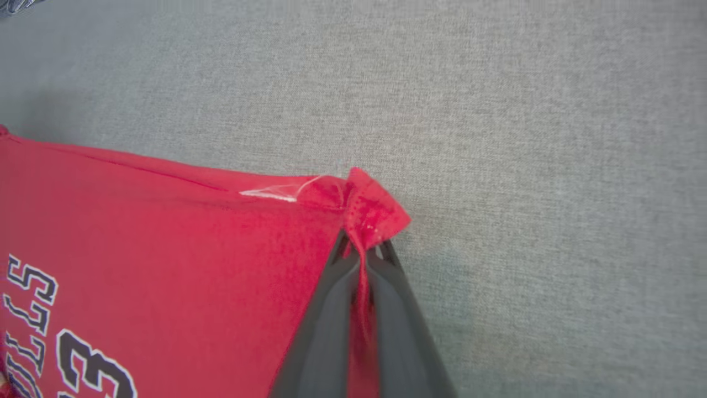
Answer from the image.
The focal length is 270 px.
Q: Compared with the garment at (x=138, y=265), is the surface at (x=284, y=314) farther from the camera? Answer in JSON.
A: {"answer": false}
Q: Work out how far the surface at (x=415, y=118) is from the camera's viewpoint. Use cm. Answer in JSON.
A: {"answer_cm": 14.5}
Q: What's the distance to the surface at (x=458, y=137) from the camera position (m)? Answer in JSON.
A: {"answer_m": 0.138}
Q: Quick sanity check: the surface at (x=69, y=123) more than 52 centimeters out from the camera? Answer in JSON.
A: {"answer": false}
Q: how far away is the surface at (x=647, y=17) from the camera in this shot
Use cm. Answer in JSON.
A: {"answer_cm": 13.0}
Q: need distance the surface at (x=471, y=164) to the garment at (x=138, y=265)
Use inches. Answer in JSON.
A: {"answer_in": 7.9}
